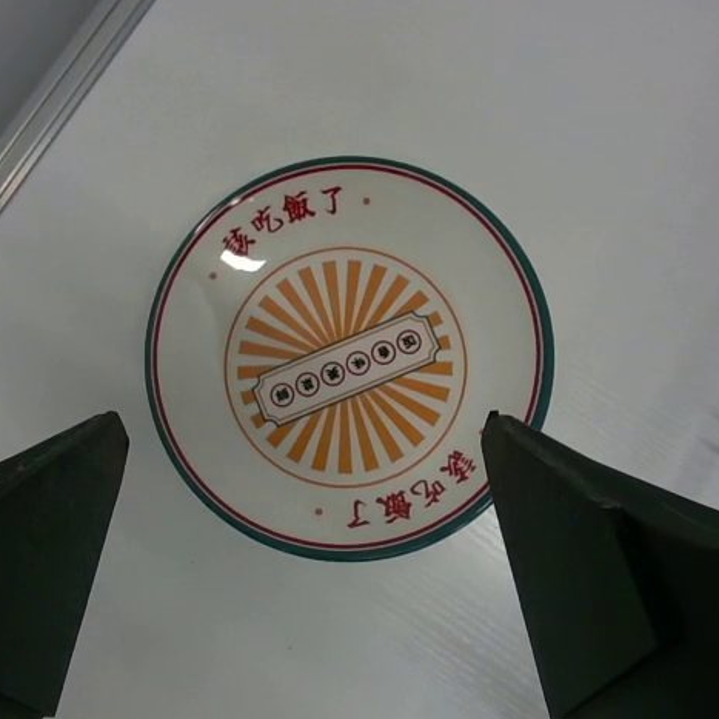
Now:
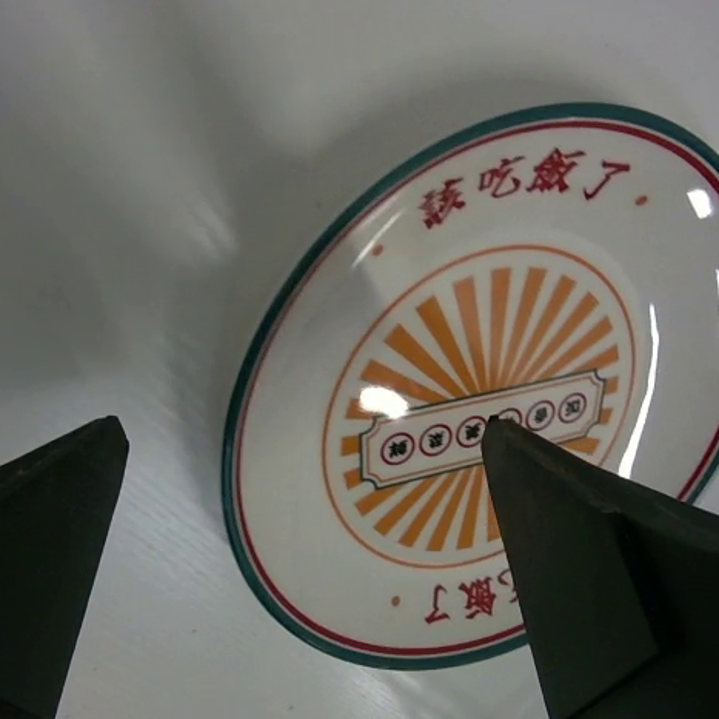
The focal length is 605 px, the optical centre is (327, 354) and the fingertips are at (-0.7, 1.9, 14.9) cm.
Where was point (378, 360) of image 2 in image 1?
[246, 340]
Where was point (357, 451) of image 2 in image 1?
[254, 401]
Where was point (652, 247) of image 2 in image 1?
[399, 224]
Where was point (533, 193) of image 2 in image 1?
[295, 222]
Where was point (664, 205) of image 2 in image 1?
[382, 198]
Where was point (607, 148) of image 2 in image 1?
[317, 183]
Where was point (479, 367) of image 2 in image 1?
[317, 330]
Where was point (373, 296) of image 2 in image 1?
[225, 303]
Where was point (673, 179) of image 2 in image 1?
[374, 182]
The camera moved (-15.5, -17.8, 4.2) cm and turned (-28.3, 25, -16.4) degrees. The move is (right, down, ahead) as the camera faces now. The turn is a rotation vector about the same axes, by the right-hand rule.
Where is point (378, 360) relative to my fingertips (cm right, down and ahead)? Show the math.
Same point in image 1: (246, 340)
Lens distortion: small
Without the rotation = (246, 340) rotated by (28.3, -25, 16.4) degrees = (-43, -111)
Shift in y = -111 − 360 = -471 px
Pixels from centre = -111 − 354 = -465 px
Depth = (focal length × move down − pixels from centre × move ahead) / shift = (605 × (-17.8) − (-465) × 4.2) / (-471) = (-10769 − (-1953)) / (-471) = -8816 / (-471) = 18.7 cm
Right of the camera = (x − centre x) × depth / focal length = (378 − 327) × 18.7 / 605 = 1.6 cm
Down from the camera = (y − centre y) × depth / focal length = (360 − 354) × 18.7 / 605 = 0.2 cm
From the fingertips = (right, down, depth) − fingertips = (1.6, 0.2, 18.7) − (-0.7, 1.9, 14.9) = (2.3, -1.7, 3.8) cm
Would closing now pinch that exact spot? no
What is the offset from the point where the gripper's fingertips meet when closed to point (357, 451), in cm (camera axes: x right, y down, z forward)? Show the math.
Same point in image 1: (254, 401)
Lens distortion: small
Without the rotation = (254, 401) rotated by (28.3, -25, 16.4) degrees = (-40, -14)
Shift in y = -14 − 451 = -465 px
Pixels from centre = -14 − 354 = -368 px
Depth = (focal length × move down − pixels from centre × move ahead) / shift = (605 × (-17.8) − (-368) × 4.2) / (-465) = (-10769 − (-1545.6)) / (-465) = -9223.4 / (-465) = 19.8 cm
Right of the camera = (x − centre x) × depth / focal length = (357 − 327) × 19.8 / 605 = 1.0 cm
Down from the camera = (y − centre y) × depth / focal length = (451 − 354) × 19.8 / 605 = 3.2 cm
From the fingertips = (right, down, depth) − fingertips = (1.0, 3.2, 19.8) − (-0.7, 1.9, 14.9) = (1.7, 1.3, 4.9) cm
Would closing now pinch that exact spot? no
